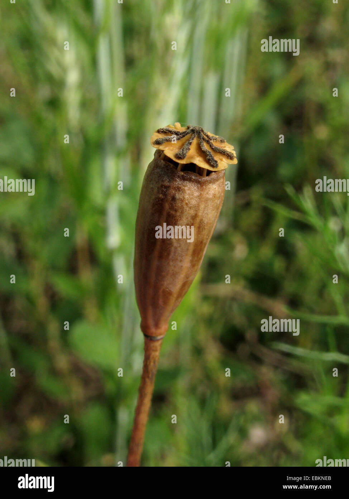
Operator: What is the true length of the poppy seed pod at pixel (172, 240), not its size in pixels? Round it.
Robot: Around 3 cm, longest side.
Operator: What's the depth to the poppy seed pod at pixel (172, 240)? Round it.
Robot: Close to 8 cm.
